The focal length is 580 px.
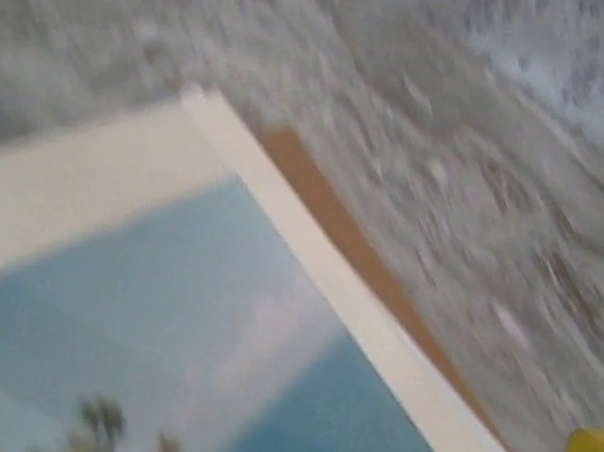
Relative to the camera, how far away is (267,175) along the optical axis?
310mm

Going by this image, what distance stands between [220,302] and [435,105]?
0.260 meters

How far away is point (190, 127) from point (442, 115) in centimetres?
21.4

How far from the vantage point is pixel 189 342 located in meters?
0.237

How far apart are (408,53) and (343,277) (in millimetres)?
230

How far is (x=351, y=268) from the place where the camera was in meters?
0.308

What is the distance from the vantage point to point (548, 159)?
488 millimetres

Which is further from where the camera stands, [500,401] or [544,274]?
[544,274]

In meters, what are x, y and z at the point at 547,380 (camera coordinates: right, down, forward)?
(0.147, 0.093, 0.350)

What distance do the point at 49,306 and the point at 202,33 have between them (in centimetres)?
19.7

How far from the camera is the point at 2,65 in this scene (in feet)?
0.846

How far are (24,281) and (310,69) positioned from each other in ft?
0.765

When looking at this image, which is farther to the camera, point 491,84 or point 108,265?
point 491,84

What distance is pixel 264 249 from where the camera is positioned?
0.929 ft

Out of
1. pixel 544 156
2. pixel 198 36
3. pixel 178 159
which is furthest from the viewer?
pixel 544 156

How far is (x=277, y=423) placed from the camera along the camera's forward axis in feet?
0.786

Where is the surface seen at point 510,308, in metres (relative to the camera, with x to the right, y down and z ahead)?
(0.130, 0.052, 0.366)

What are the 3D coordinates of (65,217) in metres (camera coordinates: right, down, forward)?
(-0.099, -0.004, 0.236)

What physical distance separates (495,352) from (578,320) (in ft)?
0.317

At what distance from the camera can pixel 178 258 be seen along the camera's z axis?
25.5 cm

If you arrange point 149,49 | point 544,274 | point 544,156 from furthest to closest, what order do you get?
point 544,156 > point 544,274 > point 149,49

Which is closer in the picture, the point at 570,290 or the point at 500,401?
the point at 500,401

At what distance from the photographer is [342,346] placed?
0.912 ft
